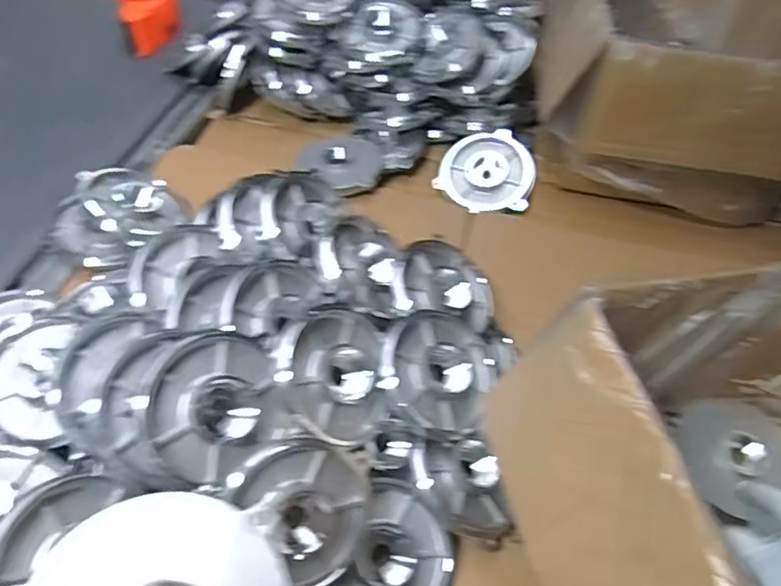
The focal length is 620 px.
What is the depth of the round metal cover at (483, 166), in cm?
82.0
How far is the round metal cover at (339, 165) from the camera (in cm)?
79.7
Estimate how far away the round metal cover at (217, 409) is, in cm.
43.6
